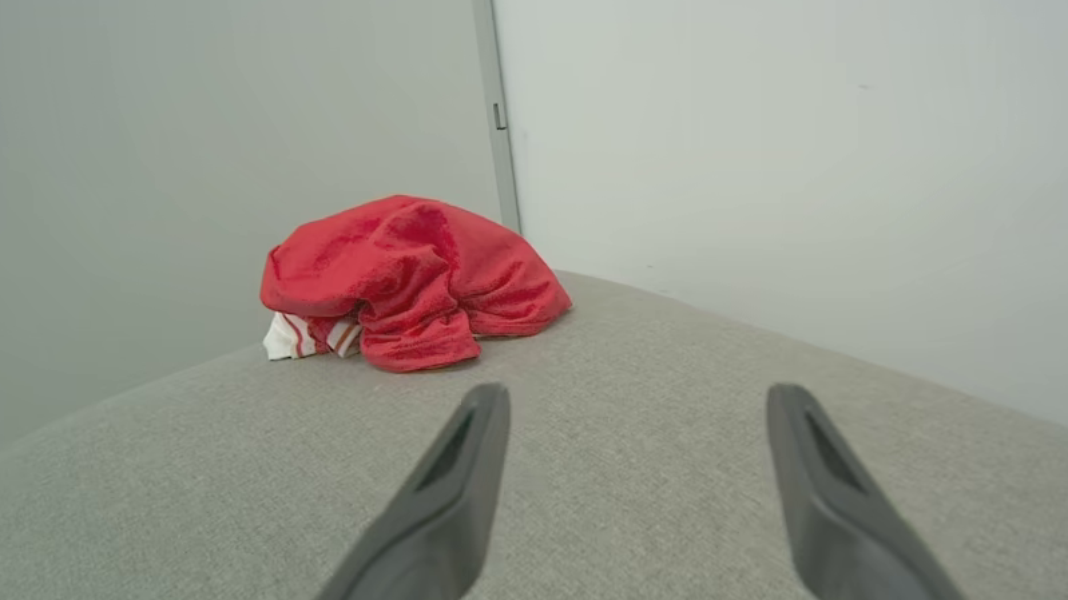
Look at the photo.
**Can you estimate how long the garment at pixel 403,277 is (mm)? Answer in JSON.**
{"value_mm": 202}

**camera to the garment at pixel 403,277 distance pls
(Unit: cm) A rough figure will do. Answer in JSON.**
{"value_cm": 43}

